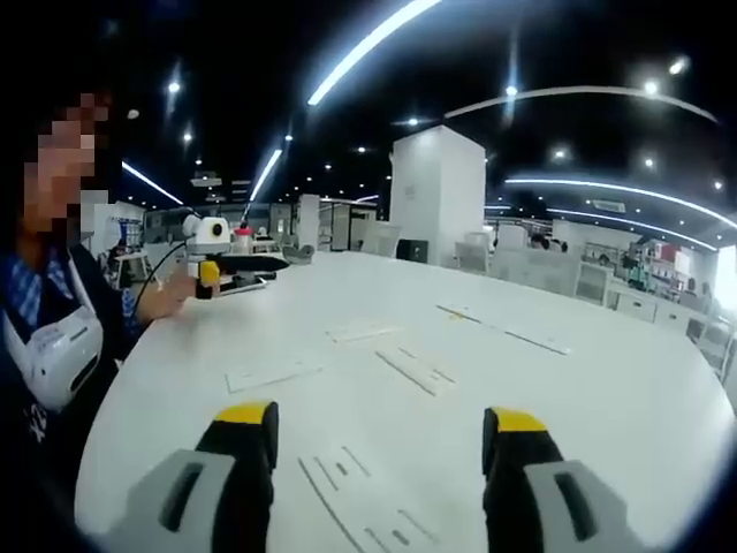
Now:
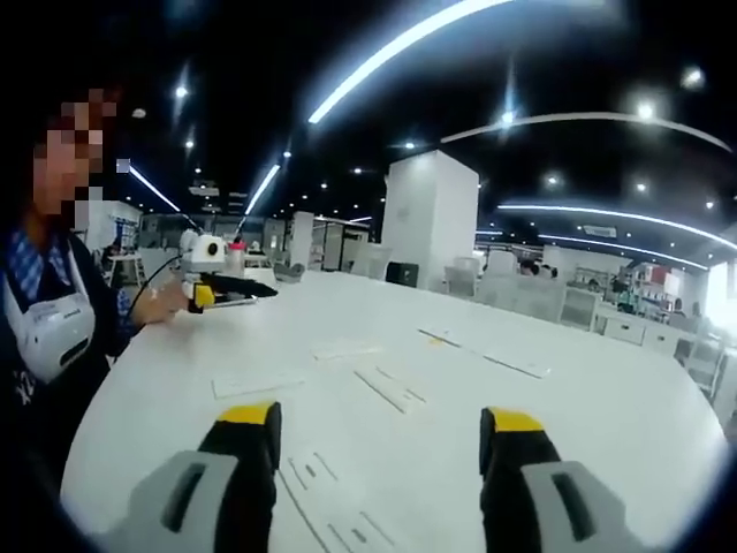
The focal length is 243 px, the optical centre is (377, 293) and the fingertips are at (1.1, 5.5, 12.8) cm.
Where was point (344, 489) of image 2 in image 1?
[378, 486]
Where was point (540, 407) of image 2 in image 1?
[563, 387]
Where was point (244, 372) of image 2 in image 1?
[258, 361]
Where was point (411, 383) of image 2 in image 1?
[437, 362]
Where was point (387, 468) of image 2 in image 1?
[422, 458]
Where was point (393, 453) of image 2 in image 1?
[426, 441]
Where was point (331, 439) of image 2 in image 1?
[355, 430]
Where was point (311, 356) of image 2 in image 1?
[329, 339]
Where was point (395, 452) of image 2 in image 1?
[428, 439]
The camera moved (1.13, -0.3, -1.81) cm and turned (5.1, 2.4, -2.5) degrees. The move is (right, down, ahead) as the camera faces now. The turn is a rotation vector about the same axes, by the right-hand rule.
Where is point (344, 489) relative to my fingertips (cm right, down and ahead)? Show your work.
In image 1: (378, 486)
Lens distortion: too large to triangulate
Depth by eye ≈ 11.9 cm
Right of the camera ≈ -2.1 cm
Down from the camera ≈ 12.8 cm
Offset = (right, down, depth) − fingertips = (-2.1, 12.8, 11.9) − (1.1, 5.5, 12.8) = (-3.2, 7.3, -0.9) cm
If I closed now, would that point be between the fingertips? no
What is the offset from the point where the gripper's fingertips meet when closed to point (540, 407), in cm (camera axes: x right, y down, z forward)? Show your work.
In image 1: (563, 387)
Lens distortion: too large to triangulate
Depth by eye ≈ 20.9 cm
Right of the camera ≈ 18.7 cm
Down from the camera ≈ 13.1 cm
Offset = (right, down, depth) − fingertips = (18.7, 13.1, 20.9) − (1.1, 5.5, 12.8) = (17.6, 7.6, 8.1) cm
If I closed now, would that point be between the fingertips? no
